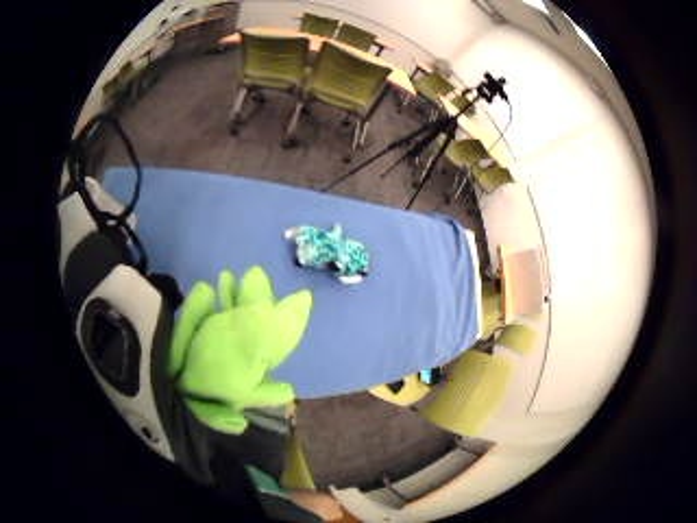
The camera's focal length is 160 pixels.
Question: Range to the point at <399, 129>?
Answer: roughly 192.5 centimetres

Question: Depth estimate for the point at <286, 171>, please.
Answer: roughly 113.7 centimetres

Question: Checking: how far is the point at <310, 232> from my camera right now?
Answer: roughly 29.9 centimetres

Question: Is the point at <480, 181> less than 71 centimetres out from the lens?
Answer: no

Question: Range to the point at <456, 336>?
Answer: roughly 46.2 centimetres

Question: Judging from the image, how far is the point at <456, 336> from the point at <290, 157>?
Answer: roughly 153.6 centimetres

